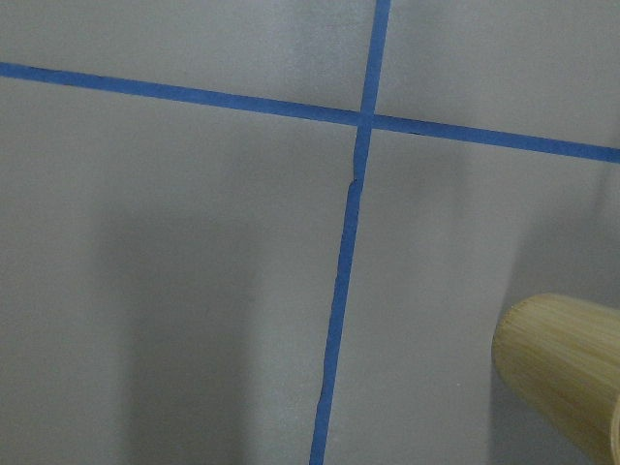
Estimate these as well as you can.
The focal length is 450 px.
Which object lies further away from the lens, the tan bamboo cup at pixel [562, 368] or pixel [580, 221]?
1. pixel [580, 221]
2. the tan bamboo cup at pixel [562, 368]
1.
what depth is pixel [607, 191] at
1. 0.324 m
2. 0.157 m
1.
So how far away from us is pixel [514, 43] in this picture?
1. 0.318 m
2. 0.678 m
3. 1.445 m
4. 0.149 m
1.
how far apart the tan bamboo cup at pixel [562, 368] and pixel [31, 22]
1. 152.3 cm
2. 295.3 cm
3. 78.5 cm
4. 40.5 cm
4.
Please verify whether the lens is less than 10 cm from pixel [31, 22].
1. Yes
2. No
2.
